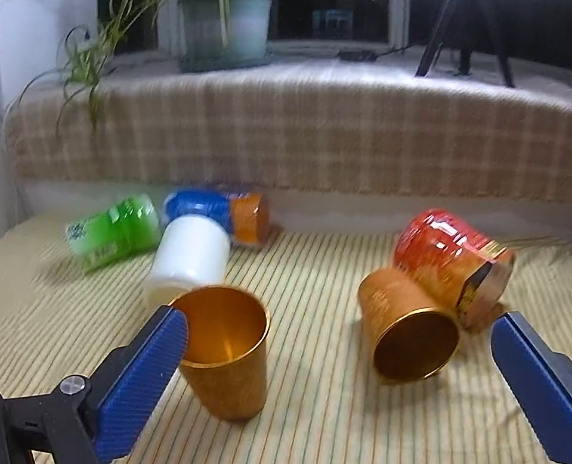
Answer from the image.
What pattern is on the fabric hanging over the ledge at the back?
A plaid or checked pattern
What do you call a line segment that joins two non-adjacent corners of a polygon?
A diagonal
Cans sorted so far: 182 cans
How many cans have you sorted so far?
I have sorted 182 cans so far.
Camera-to-point (521, 457) range? I need it in cm.
18.2
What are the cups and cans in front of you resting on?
A pale striped cloth
how far away is point (348, 394) from the camera in this shot
I need it in cm.
26.1
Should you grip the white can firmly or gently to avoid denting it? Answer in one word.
Gently
which of point (87, 310) and the red glossy can seen at (453, 259) does the camera see from farther away
point (87, 310)
